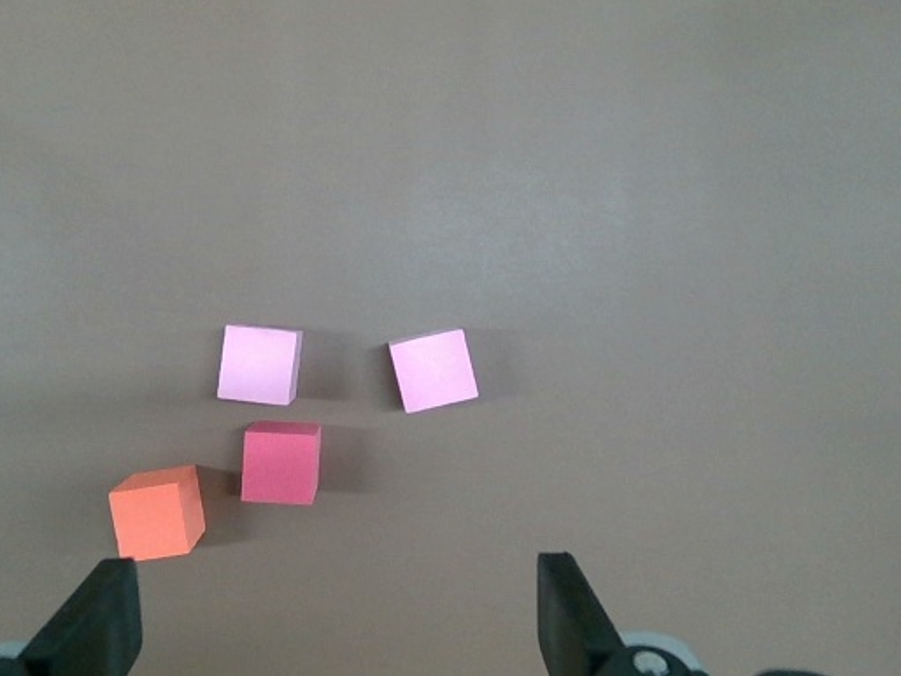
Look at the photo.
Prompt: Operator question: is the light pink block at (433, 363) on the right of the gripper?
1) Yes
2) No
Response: 1)

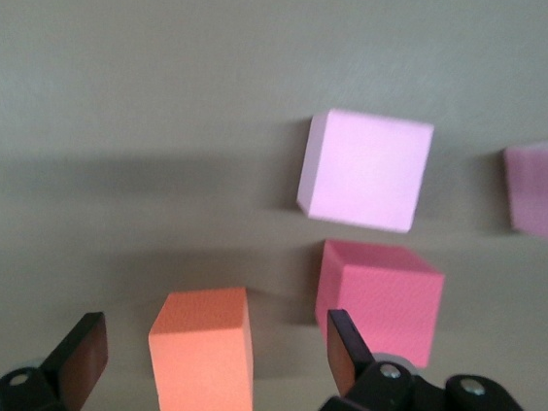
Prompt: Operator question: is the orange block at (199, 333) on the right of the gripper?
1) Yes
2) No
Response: 2)

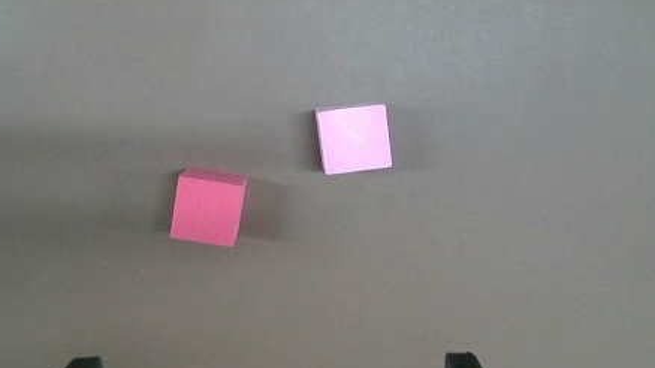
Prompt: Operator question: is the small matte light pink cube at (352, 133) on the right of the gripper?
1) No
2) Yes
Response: 2)

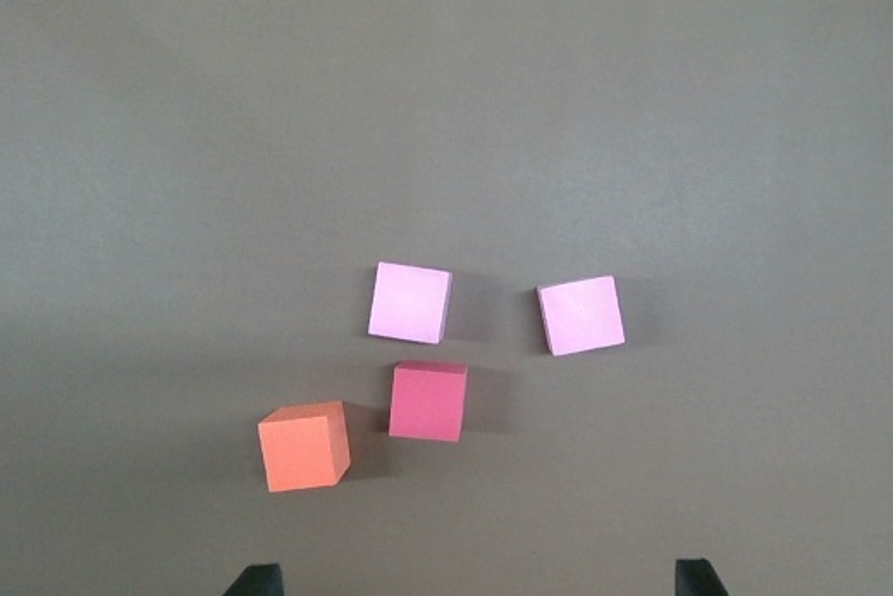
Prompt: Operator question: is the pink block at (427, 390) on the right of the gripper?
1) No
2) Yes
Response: 1)

